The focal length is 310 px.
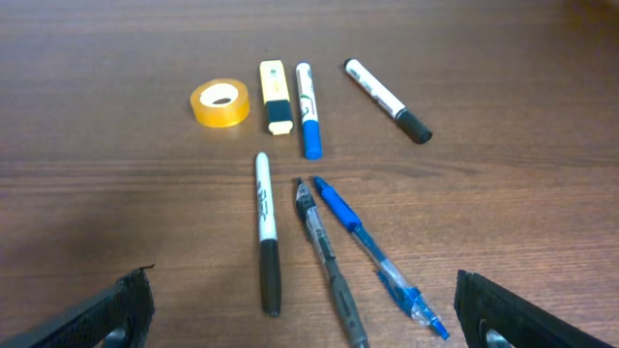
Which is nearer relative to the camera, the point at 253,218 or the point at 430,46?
the point at 253,218

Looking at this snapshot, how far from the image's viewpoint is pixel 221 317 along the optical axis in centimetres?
19.5

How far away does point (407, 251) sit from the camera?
0.226m

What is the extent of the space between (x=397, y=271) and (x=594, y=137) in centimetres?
26.2

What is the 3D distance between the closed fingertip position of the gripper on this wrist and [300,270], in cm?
12.5

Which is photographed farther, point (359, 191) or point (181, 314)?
point (359, 191)

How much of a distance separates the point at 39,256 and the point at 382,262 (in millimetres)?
239

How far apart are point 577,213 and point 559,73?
218 millimetres

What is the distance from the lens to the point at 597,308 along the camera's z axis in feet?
0.667

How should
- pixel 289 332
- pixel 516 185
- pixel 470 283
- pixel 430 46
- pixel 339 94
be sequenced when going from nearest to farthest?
pixel 470 283 < pixel 289 332 < pixel 516 185 < pixel 339 94 < pixel 430 46

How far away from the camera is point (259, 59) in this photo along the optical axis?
15.08 inches

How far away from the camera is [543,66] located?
0.387 metres

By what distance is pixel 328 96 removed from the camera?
33.9 centimetres

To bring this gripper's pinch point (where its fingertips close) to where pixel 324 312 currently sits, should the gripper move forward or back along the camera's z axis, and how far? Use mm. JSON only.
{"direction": "forward", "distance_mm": 104}

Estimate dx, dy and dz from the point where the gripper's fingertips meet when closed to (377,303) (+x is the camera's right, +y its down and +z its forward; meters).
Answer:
(0.046, 0.049, 0.108)

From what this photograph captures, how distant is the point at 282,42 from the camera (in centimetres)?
40.9

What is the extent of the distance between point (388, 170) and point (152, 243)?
19.7cm

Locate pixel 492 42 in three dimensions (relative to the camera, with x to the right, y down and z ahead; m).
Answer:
(0.252, -0.178, 0.422)

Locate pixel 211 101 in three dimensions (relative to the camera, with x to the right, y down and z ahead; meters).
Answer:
(-0.092, -0.070, 0.304)

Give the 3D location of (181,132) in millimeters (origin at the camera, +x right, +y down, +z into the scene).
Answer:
(-120, -38, 299)

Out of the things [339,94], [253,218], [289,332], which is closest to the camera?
[289,332]

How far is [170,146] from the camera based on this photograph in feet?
0.943

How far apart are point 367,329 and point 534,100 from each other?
315mm

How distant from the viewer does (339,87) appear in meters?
0.350

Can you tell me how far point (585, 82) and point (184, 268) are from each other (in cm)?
47.2

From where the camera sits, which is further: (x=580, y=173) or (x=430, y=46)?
(x=430, y=46)

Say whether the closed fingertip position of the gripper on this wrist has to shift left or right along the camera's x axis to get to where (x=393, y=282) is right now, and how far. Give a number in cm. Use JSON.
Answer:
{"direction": "right", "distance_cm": 5.7}
